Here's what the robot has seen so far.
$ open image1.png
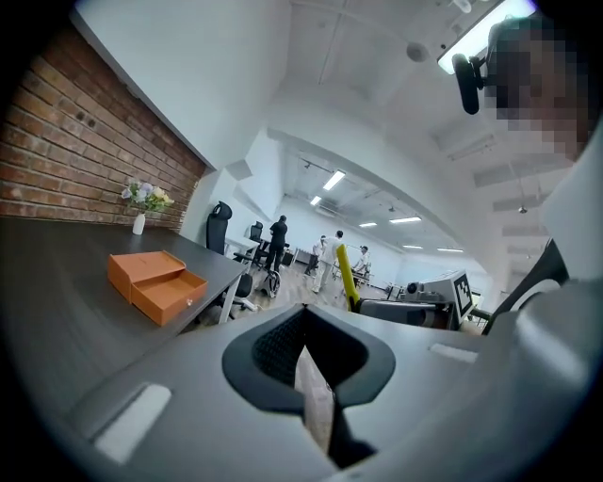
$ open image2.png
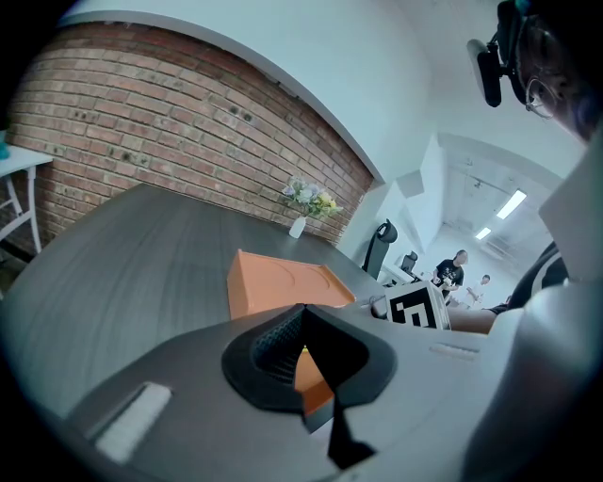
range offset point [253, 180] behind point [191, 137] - 0.24 m
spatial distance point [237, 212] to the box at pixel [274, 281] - 0.58 m
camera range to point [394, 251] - 2.47 m
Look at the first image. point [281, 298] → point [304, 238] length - 2.72 m
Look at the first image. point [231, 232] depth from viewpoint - 2.62 m
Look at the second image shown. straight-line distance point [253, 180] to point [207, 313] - 0.64 m
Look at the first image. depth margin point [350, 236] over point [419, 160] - 3.21 m
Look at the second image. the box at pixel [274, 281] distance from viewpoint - 0.24 m
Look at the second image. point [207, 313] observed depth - 0.19 m
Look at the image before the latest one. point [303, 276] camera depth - 4.45 m
